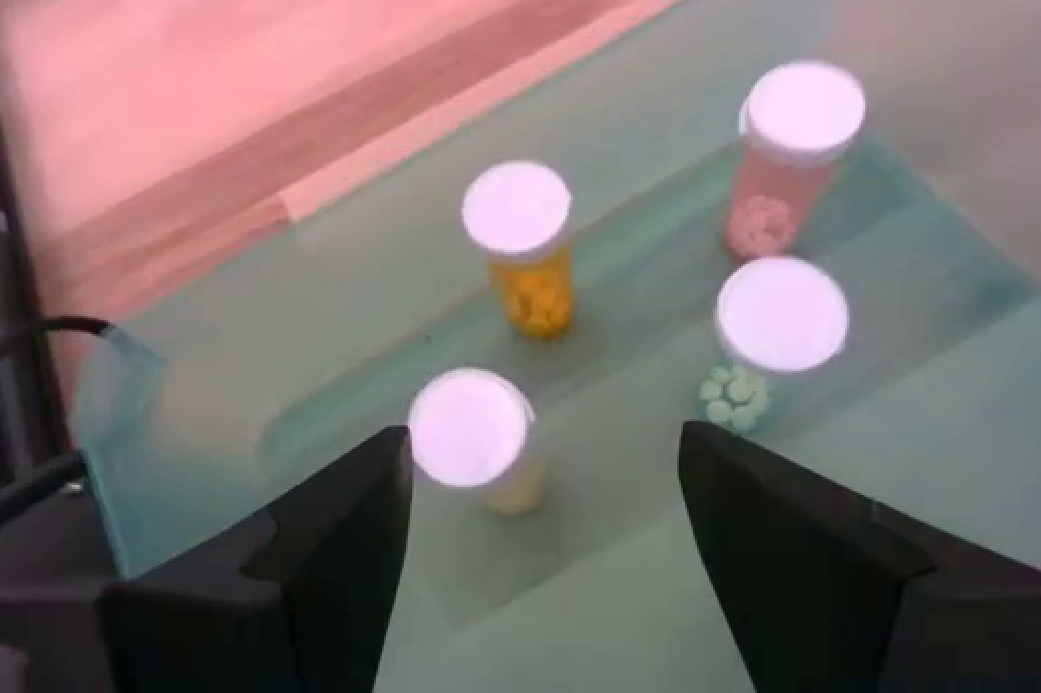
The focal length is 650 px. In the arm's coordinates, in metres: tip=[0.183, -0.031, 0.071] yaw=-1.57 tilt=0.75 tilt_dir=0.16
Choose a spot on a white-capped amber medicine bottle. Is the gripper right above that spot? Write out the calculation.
White-capped amber medicine bottle: at (519, 193)
Spot straight below the gripper: (564, 518)
Error right in the image ≈ -0.005 m
Error up in the image ≈ 0.074 m
Image right, in the arm's axes = (cos(yaw), sin(yaw)) = (cos(-1.57), sin(-1.57)) = (0.001, -1.000)
Image up, in the arm's axes = (-sin(yaw), cos(yaw)) = (1.000, 0.001)
Move = error right × image right + error up × image up = -0.005 × (0.001, -1.000) + 0.074 × (1.000, 0.001) = (0.074, 0.005) m
New position = tip + move = (0.183, -0.031) + (0.074, 0.005) = (0.257, -0.026) m
Length of the move = √(0.074² + 0.005²) = 0.074 m
Lined up (within 0.02 m)? 0.074 ≥ 0.02, so no
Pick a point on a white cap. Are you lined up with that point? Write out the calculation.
White cap: at (781, 301)
Spot straight below the gripper: (564, 518)
Error right in the image ≈ 0.052 m
Error up in the image ≈ 0.038 m
Image right, in the arm's axes = (cos(yaw), sin(yaw)) = (cos(-1.57), sin(-1.57)) = (0.001, -1.000)
Image up, in the arm's axes = (-sin(yaw), cos(yaw)) = (1.000, 0.001)
Move = error right × image right + error up × image up = 0.052 × (0.001, -1.000) + 0.038 × (1.000, 0.001) = (0.038, -0.052) m
New position = tip + move = (0.183, -0.031) + (0.038, -0.052) = (0.221, -0.083) m
Length of the move = √(0.038² + (-0.052)²) = 0.064 m
Lined up (within 0.02 m)? 0.064 ≥ 0.02, so no
